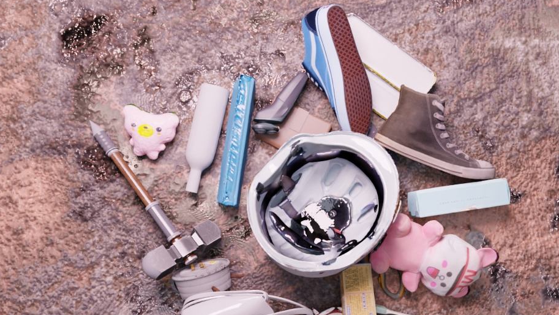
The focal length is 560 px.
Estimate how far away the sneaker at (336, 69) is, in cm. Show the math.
Opposite edges: (319, 7), (361, 133)
True size parallel to the image plane ≈ 24.4 cm
Size in pixels = sqrt((361 - 319)^2 + (133 - 7)^2) = 133 px
Distance from the camera = focal length * true size / size in pixels = 560 * 24.4 / 133 = 102.7 cm
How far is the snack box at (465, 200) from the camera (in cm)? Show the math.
Opposite edges: (407, 205), (509, 190)
True size parallel to the image plane ≈ 19.2 cm
Size in pixels = sqrt((509 - 407)^2 + (205 - 190)^2) = 103 px
Distance from the camera = focal length * true size / size in pixels = 560 * 19.2 / 103 = 104.4 cm
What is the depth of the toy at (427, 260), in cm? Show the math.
Opposite edges: (386, 233), (478, 278)
True size parallel to the image plane ≈ 18.6 cm
Size in pixels = sqrt((478 - 386)^2 + (278 - 233)^2) = 102 px
Distance from the camera = focal length * true size / size in pixels = 560 * 18.6 / 102 = 102.1 cm
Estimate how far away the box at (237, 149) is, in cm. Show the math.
Opposite edges: (246, 75), (227, 206)
True size parallel to the image plane ≈ 23.7 cm
Size in pixels = sqrt((246 - 227)^2 + (206 - 75)^2) = 132 px
Distance from the camera = focal length * true size / size in pixels = 560 * 23.7 / 132 = 100.5 cm
